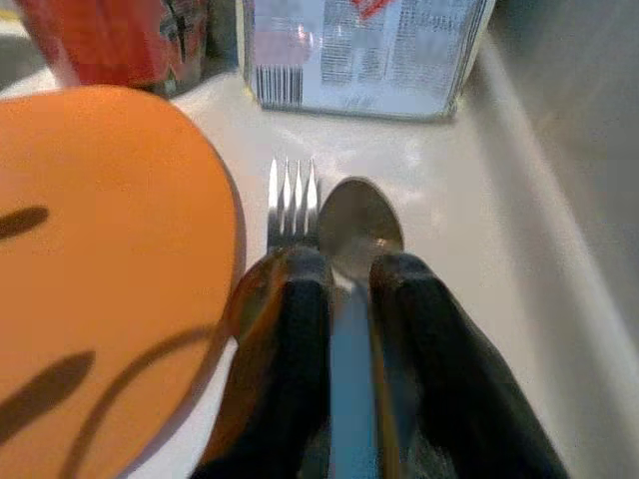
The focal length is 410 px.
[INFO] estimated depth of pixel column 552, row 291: 15.1 cm
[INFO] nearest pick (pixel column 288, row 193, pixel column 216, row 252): pixel column 216, row 252
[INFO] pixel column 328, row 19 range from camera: 21.3 cm
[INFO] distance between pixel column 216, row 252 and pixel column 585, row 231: 14.0 cm
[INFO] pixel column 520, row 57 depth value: 22.8 cm
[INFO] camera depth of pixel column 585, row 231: 15.0 cm
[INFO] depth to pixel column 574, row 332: 13.6 cm
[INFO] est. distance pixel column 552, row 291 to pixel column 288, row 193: 11.9 cm
